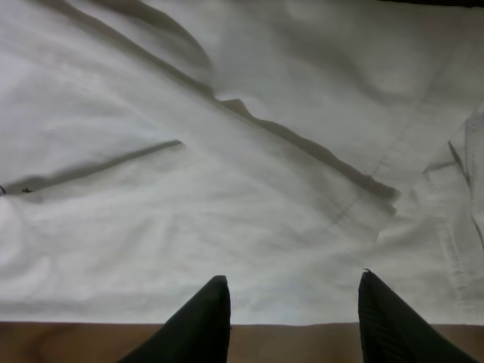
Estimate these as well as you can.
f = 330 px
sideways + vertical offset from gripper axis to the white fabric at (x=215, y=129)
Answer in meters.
Left 0.041 m, up 0.023 m
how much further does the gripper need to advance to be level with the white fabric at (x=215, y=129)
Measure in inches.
3.8 in
